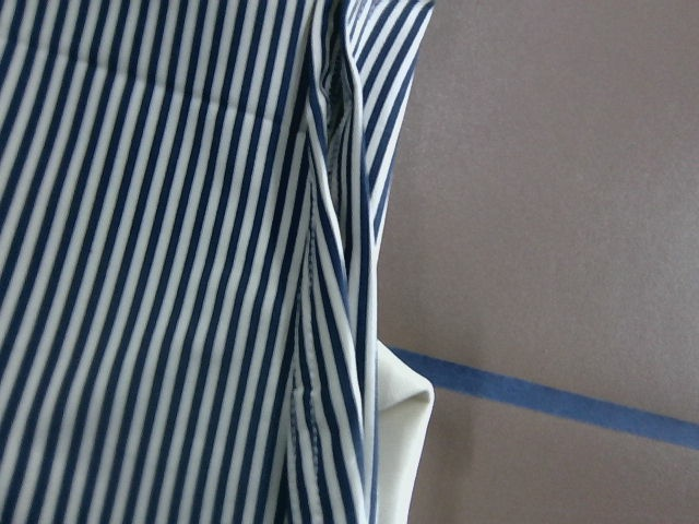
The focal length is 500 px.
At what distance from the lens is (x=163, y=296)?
0.157 metres

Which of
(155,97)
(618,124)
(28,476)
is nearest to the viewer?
(28,476)

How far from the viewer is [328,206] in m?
0.168

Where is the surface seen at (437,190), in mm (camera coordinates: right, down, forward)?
(33, -27, 192)

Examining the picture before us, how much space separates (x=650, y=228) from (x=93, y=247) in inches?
8.45

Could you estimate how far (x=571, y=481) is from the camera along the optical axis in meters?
0.189

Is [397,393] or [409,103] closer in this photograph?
[397,393]

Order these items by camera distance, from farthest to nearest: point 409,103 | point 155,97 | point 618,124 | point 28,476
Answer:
point 618,124
point 409,103
point 155,97
point 28,476

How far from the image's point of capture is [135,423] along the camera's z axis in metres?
0.150

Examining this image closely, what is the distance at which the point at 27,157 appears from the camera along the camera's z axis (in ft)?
0.507

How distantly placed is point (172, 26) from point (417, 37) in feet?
0.291

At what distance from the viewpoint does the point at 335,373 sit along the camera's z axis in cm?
15.7

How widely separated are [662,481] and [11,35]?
28.2 centimetres

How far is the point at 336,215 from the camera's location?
0.170 m

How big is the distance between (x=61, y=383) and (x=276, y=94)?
0.114 m

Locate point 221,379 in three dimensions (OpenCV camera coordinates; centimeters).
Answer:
(-4.0, 3.7, 15.7)

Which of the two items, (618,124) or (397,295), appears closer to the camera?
(397,295)

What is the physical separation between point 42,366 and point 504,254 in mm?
160

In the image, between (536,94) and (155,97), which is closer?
(155,97)

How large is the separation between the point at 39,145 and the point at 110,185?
24 millimetres

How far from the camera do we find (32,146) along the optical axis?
15.5 cm

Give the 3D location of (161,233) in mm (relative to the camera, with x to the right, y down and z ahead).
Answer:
(-60, -9, 161)

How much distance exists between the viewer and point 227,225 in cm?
16.6
